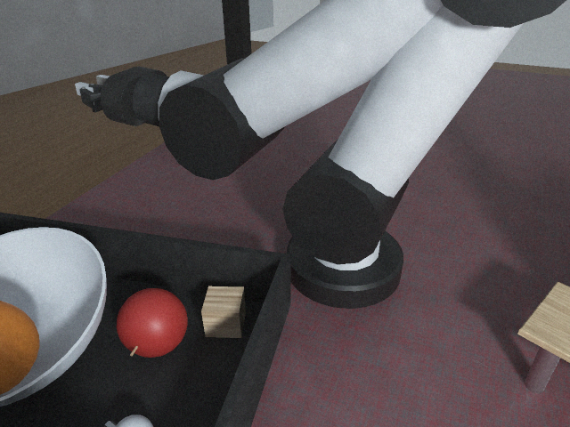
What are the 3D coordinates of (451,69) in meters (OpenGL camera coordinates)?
(0.134, 0.116, -0.358)

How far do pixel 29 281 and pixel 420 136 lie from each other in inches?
16.67

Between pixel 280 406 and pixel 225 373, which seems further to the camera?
pixel 225 373

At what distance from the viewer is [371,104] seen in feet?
1.343

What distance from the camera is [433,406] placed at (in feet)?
1.345

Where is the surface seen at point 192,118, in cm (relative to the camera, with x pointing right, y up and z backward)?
(-10.0, 10.2, -48.1)

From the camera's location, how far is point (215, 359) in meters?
0.453

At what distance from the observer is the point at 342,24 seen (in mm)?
379

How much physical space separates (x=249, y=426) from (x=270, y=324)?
0.294 feet

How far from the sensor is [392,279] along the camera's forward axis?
51.1 centimetres

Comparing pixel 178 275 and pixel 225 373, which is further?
pixel 178 275

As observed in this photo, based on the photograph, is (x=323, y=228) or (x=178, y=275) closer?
(x=323, y=228)

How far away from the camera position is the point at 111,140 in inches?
104.93

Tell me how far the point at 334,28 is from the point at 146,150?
232.7 centimetres

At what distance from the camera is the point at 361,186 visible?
43.4 centimetres

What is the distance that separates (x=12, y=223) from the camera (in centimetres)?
55.0

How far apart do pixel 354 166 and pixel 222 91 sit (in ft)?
0.523
